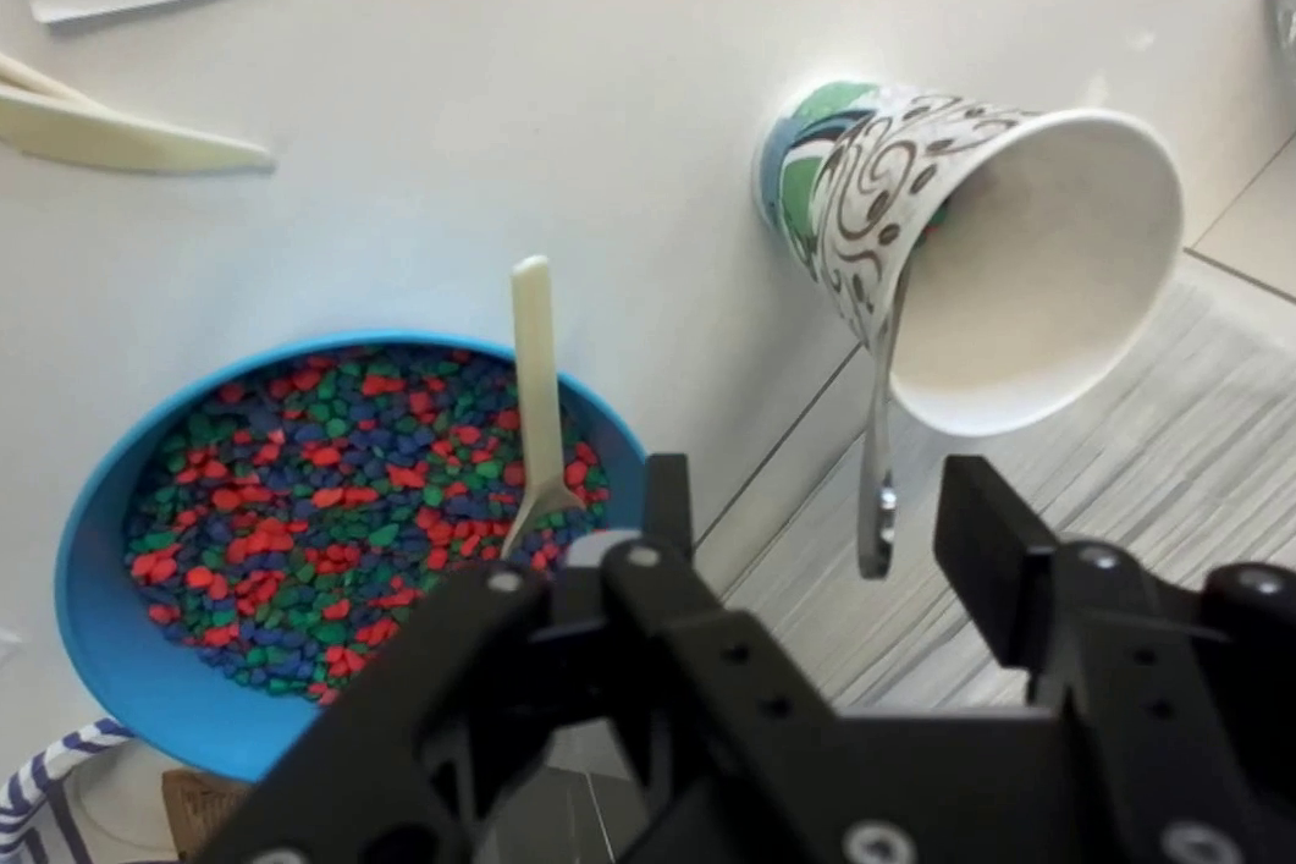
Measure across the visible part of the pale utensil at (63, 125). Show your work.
Real size ≈ 1.7 cm
Endpoints: (55, 160), (69, 102)
Size in the image = √((69 − 55)² + (160 − 102)²) = 60 px
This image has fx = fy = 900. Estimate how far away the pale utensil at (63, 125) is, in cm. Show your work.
Depth = focal length × real size / size in the image = 900 × 1.7 / 60 = 25.5 cm
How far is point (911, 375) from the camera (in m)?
0.245
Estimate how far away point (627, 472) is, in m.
0.290
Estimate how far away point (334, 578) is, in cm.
31.1
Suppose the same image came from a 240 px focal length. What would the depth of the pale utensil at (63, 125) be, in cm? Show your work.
Depth = focal length × real size / size in the image = 240 × 1.7 / 60 = 6.8 cm
